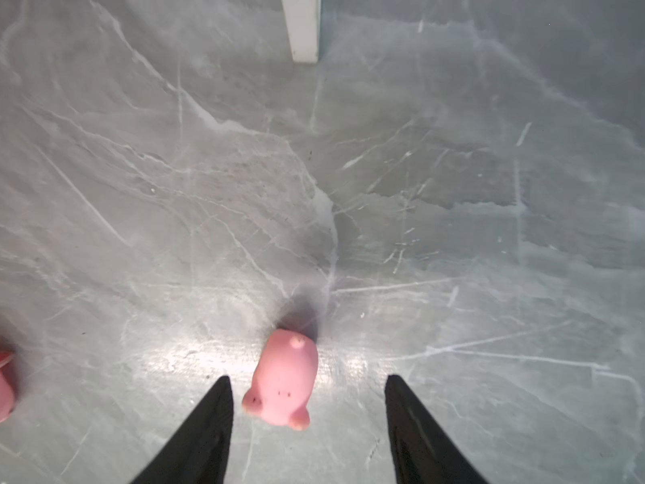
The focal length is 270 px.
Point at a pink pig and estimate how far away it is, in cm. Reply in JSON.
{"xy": [276, 397], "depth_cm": 12.8}
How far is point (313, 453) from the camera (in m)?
0.159
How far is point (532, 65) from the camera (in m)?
0.131
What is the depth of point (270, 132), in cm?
13.8
